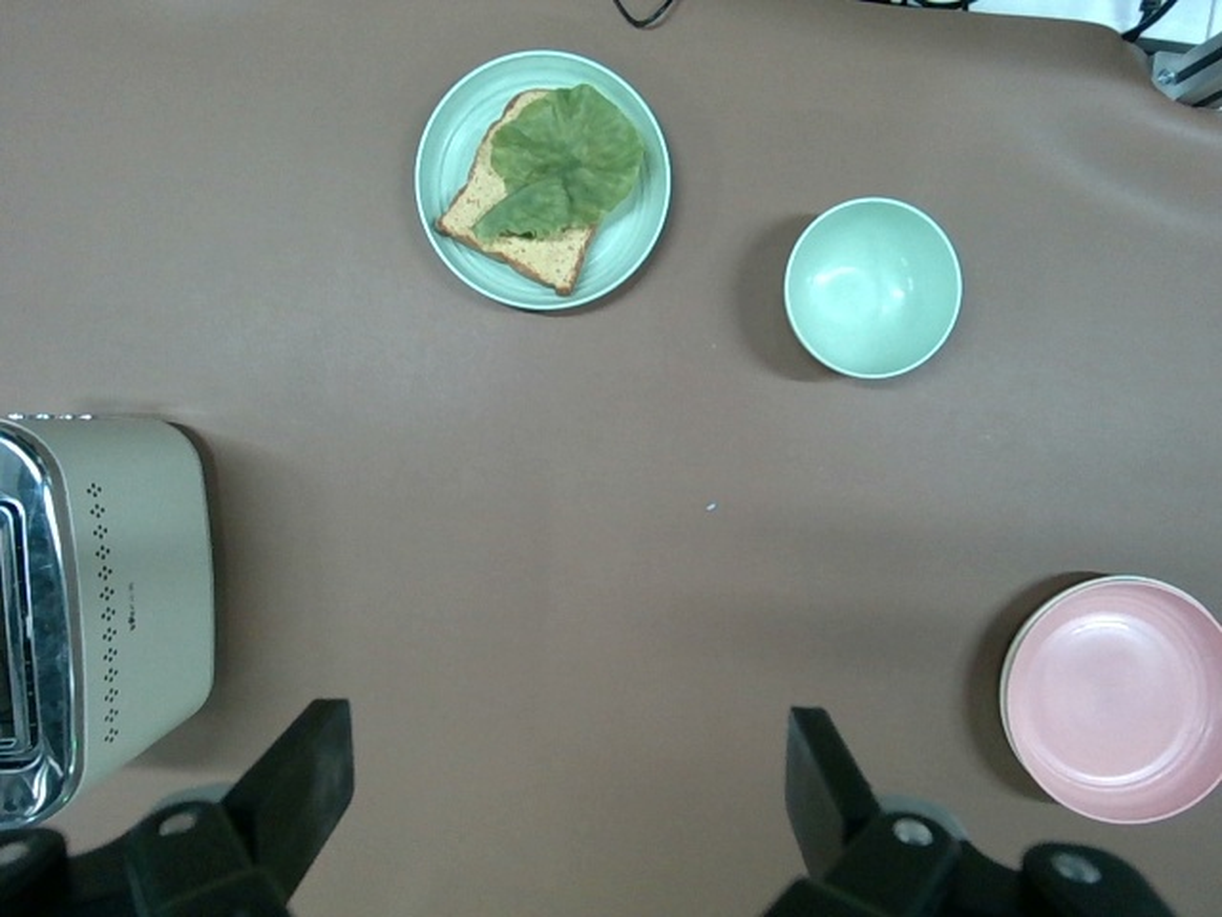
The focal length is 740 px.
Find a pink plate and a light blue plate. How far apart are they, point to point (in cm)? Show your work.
Pink plate: at (1114, 669), depth: about 60.8 cm
Light blue plate: at (478, 100), depth: about 58.3 cm
Gap in the image plane: about 69.5 cm
Depth gap = 60.8 - 58.3 = 2.5 cm
Distance = sqrt(gap in the image plane^2 + depth gap^2) = sqrt(69.5^2 + 2.5^2) = 69.5 cm
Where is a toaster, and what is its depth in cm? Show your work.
Pixel: (107, 629)
Edge pixels: (107, 417), (107, 772)
Apparent size = 772 - 417 = 355 px
Actual size: about 23.9 cm
Distance = focal length * actual size / apparent size = 740 * 23.9 / 355 = 49.8 cm
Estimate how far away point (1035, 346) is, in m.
0.61
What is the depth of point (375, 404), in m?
0.60
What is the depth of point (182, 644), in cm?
54.8
